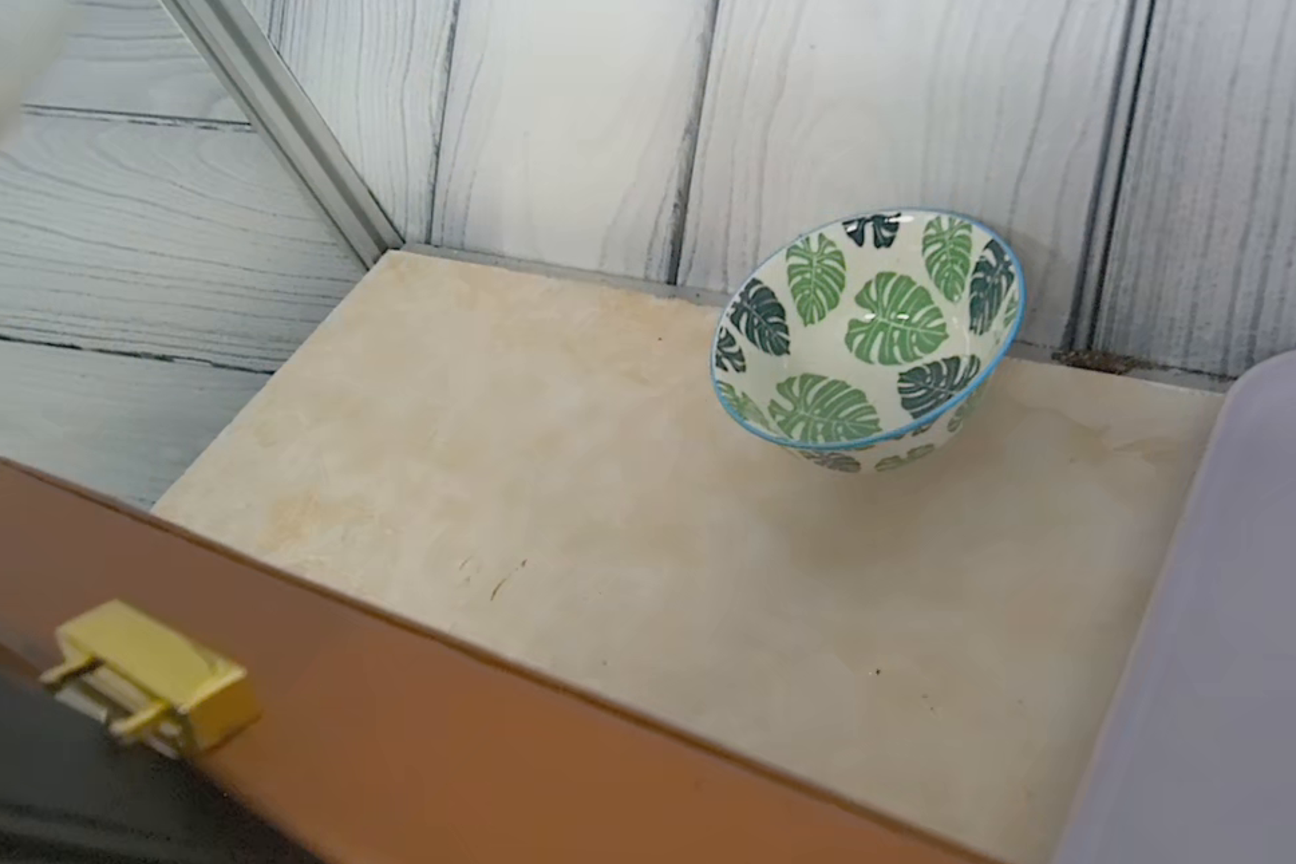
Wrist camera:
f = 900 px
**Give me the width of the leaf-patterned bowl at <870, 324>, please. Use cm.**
10.7 centimetres or so.

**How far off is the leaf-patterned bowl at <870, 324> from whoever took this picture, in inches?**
15.7 inches or so.

